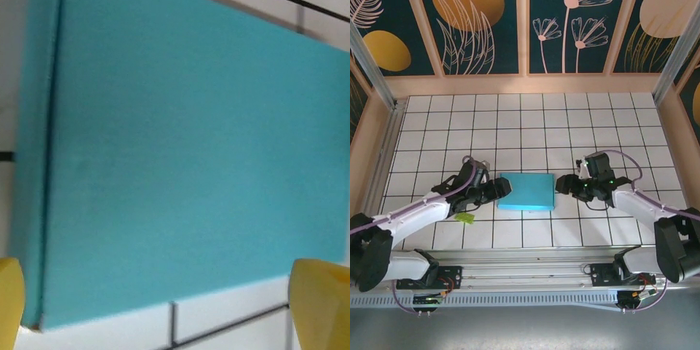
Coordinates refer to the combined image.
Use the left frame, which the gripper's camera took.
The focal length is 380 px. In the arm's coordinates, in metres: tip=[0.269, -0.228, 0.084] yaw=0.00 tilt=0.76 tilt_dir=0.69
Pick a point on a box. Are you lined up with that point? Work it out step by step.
Box: pixel (190, 165)
Going straight down, the gripper lands at: (74, 236)
Gap right in the image ~ 0.053 m
Gap up in the image ~ 0.022 m
Image right, in the arm's axes = (cos(yaw), sin(yaw)) = (cos(0.00), sin(0.00)) = (1.000, 0.000)
Image up, in the arm's axes = (-sin(yaw), cos(yaw)) = (0.000, 1.000)
Move = gap right * image right + gap up * image up = 0.053 * (1.000, 0.000) + 0.022 * (0.000, 1.000) = (0.053, 0.022) m
Target = tip + move = (0.269, -0.228) + (0.053, 0.022) = (0.322, -0.206) m
Length of the move = sqrt(0.053**2 + 0.022**2) = 0.057 m
Lined up (within 0.02 m)? 0.057 >= 0.02, so no
